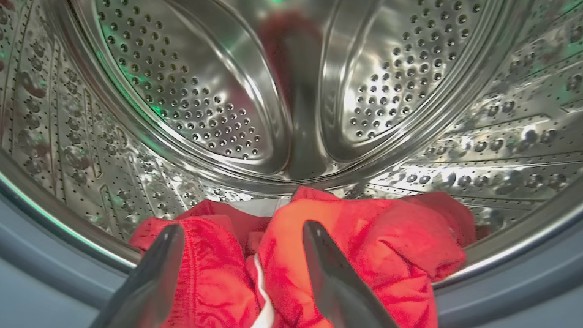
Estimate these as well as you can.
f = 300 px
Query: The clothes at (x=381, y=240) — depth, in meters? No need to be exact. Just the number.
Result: 0.12
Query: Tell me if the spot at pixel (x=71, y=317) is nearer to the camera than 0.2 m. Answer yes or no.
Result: Yes.
